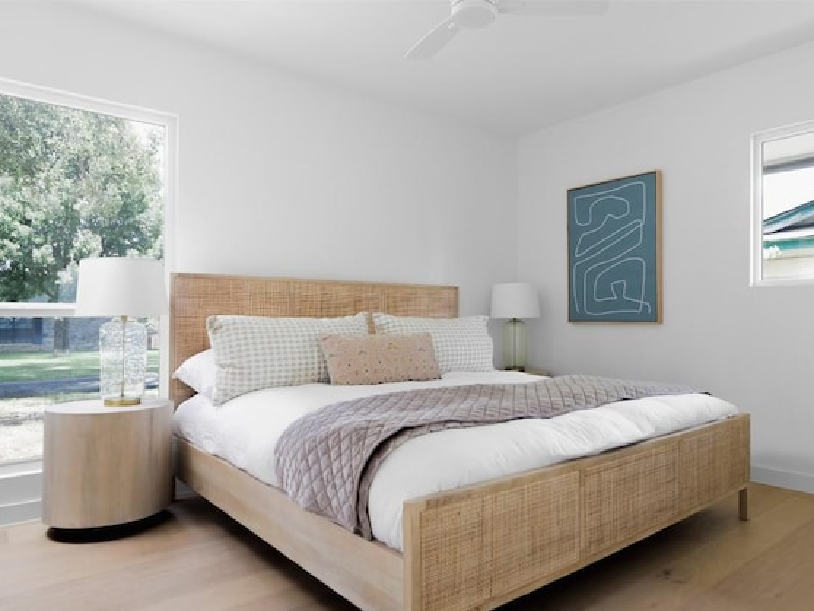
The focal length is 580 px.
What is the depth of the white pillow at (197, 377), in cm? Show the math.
Edge pixels: (209, 348), (209, 400)
Actual size: about 25.7 cm
Size in pixels = 400 - 348 = 52 px
Depth = focal length * actual size / size in pixels = 580 * 25.7 / 52 = 286.7 cm
